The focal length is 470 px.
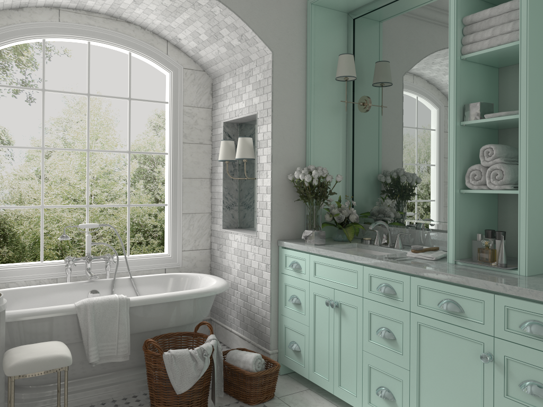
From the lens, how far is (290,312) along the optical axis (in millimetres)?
3858

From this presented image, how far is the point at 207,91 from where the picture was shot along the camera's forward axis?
4989mm

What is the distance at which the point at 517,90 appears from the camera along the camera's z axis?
298 centimetres

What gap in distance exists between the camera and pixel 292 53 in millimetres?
4106

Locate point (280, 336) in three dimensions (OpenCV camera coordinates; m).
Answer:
(0.08, 1.29, 3.98)

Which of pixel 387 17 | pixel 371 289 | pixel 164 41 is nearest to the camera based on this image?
pixel 371 289

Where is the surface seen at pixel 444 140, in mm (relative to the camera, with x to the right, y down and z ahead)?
(1269, -316, 3444)

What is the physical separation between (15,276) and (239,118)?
242 centimetres

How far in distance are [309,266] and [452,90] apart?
1.64 m

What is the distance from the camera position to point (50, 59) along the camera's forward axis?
29.0ft

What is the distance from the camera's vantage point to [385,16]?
3.96 metres

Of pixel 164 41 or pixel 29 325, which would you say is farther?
pixel 164 41

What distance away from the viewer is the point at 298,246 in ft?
12.3

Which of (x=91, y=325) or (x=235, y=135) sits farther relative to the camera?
(x=235, y=135)

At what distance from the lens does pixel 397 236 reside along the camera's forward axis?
356 centimetres

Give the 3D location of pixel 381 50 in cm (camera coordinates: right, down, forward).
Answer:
(93, -113, 400)

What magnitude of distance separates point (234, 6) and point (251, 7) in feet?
0.52

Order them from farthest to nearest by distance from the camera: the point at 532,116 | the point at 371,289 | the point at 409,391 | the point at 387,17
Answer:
the point at 387,17
the point at 371,289
the point at 409,391
the point at 532,116

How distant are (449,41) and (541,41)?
1.70 ft

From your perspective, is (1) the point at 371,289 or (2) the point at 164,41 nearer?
(1) the point at 371,289

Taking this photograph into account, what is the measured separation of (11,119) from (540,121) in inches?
339

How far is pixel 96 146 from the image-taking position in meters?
9.27

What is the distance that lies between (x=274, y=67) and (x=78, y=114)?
20.8 ft
